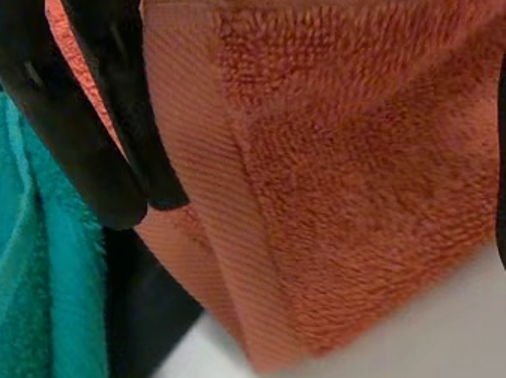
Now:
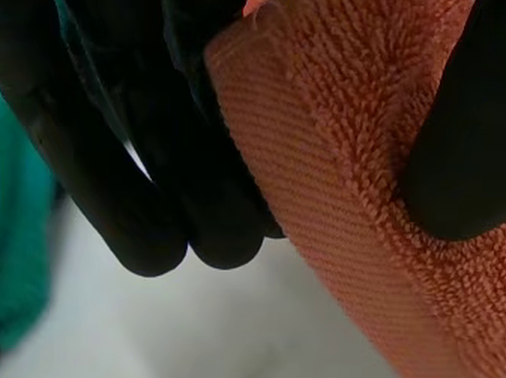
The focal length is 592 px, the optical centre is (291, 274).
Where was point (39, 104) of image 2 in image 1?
moved
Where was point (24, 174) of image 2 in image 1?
out of view
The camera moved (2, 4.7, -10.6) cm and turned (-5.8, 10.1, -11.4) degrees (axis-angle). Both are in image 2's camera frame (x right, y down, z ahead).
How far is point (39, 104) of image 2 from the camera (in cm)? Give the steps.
Match in image 1: it moved, so can't triangulate
Depth by eye ≈ 11.3 cm
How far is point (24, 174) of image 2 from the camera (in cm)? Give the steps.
Match in image 1: out of view, so can't triangulate
Depth by eye ≈ 26.2 cm
